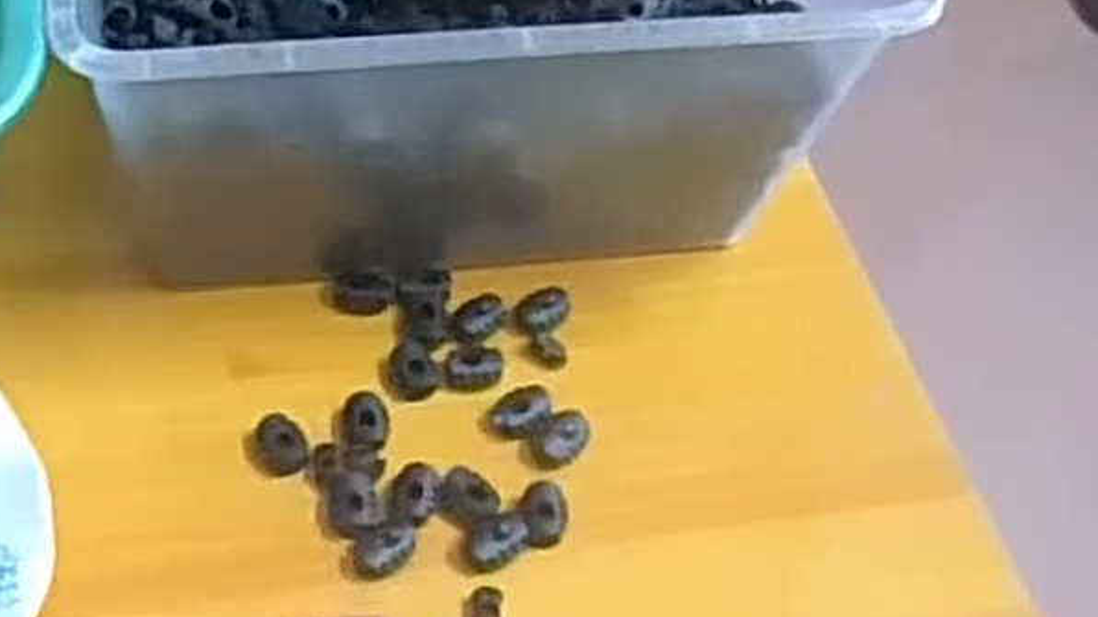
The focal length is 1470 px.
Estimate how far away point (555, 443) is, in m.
0.532
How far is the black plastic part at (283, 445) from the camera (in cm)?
52.8
